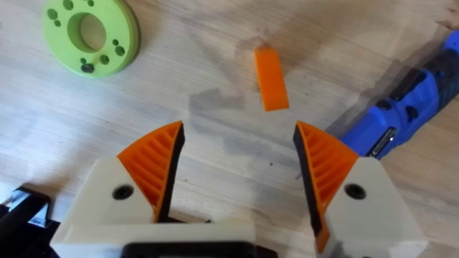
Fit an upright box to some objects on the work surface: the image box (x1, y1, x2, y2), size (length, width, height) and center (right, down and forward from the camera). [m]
- orange rectangular block: [255, 47, 289, 111]; [0.043, 0.020, 0.089]; [0.035, -0.052, 0.241] m
- black plastic part: [389, 69, 427, 101]; [0.035, 0.010, 0.033]; [0.175, -0.047, 0.267] m

